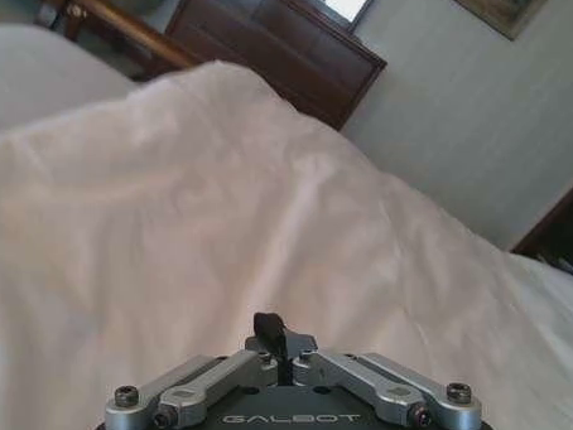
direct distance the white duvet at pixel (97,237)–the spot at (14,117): 23.6 inches
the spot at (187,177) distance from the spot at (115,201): 5.9 inches
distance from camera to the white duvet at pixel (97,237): 14.4 inches
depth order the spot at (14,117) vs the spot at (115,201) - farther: the spot at (14,117)
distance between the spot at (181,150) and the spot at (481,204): 130.4 inches
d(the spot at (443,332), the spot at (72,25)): 93.9 inches
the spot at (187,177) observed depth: 22.1 inches
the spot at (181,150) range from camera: 23.8 inches
